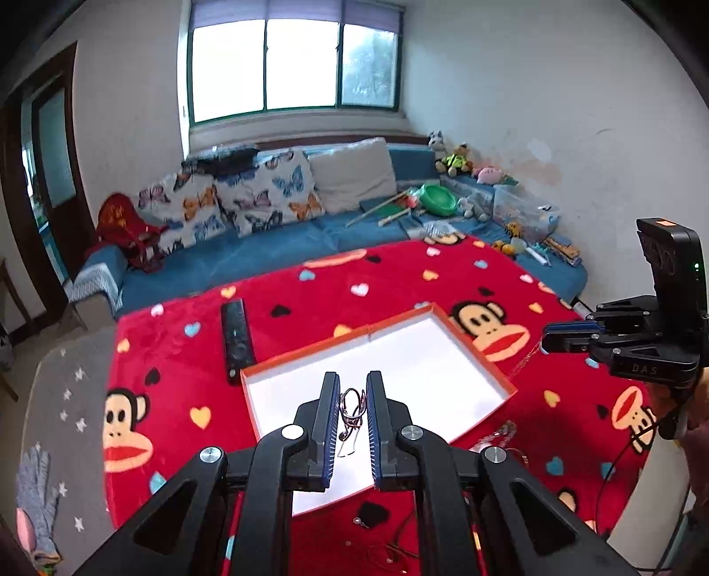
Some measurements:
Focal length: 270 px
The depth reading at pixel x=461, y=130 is 179 centimeters.
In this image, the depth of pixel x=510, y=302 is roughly 48 centimeters.
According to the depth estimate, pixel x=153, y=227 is 113 centimeters from the camera.
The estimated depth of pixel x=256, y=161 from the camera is 141 centimeters.
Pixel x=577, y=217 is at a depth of 122 centimeters.
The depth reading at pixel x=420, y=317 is 42 centimeters.
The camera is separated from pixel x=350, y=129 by 215 centimeters.
